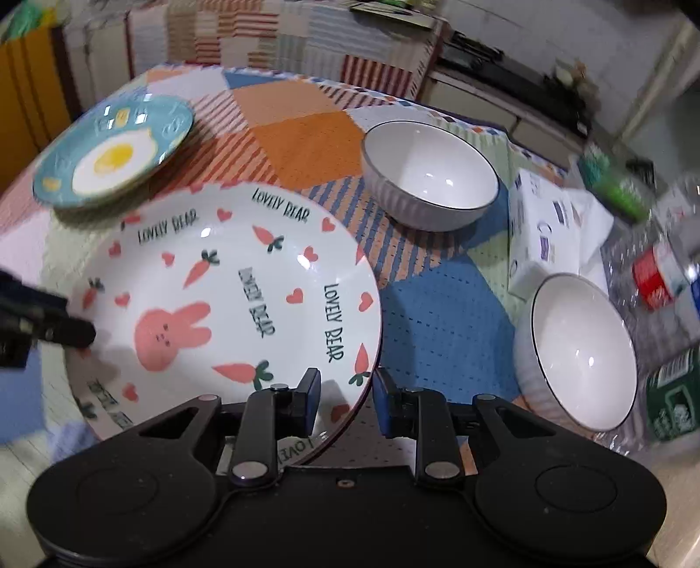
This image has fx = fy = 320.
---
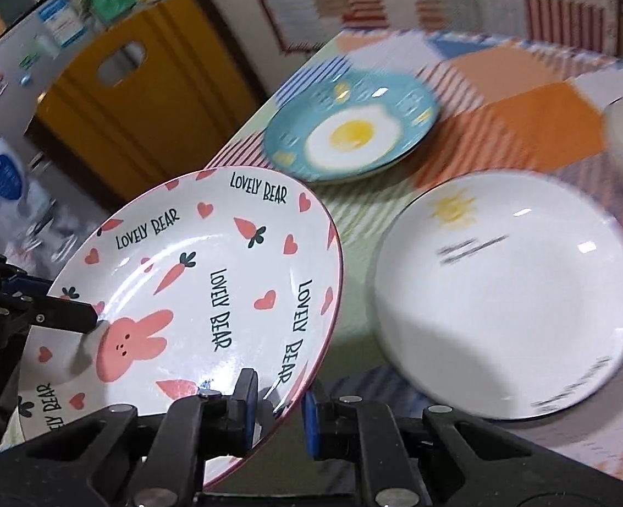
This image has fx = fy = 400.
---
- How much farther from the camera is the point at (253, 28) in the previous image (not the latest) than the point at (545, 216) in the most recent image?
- 56.6 cm
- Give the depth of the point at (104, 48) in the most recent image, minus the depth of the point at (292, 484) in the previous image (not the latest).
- 51.3 cm
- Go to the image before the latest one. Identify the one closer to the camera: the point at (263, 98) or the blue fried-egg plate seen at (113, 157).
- the blue fried-egg plate seen at (113, 157)
